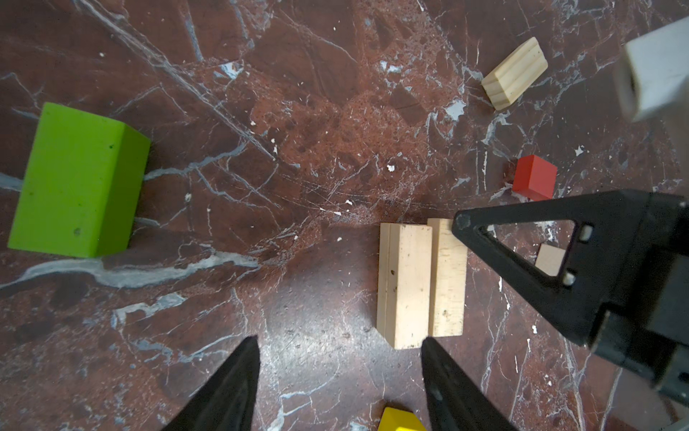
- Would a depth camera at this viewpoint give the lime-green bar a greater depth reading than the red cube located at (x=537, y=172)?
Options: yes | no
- no
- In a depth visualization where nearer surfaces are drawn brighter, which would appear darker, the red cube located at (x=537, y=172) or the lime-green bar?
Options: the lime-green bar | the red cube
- the red cube
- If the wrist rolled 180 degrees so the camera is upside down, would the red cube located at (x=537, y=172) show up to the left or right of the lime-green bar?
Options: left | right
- left
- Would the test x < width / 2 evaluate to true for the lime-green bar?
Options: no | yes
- yes
